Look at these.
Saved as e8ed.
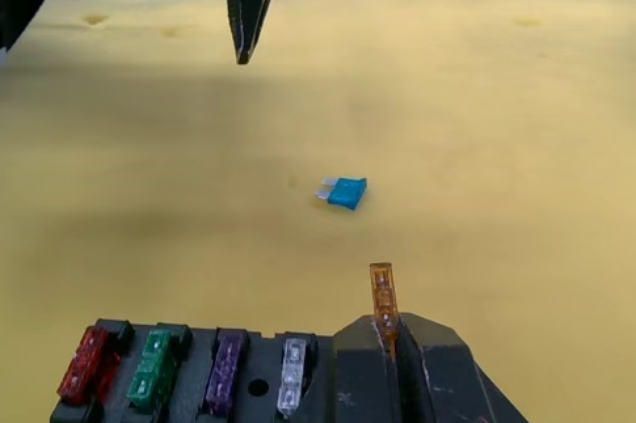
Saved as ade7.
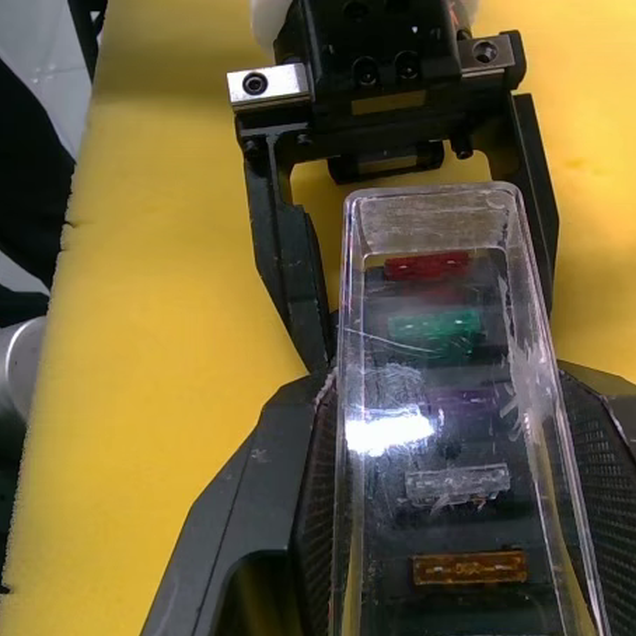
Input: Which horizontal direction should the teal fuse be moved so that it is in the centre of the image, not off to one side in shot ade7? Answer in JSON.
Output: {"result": "left"}
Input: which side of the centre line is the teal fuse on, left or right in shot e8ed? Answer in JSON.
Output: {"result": "left"}
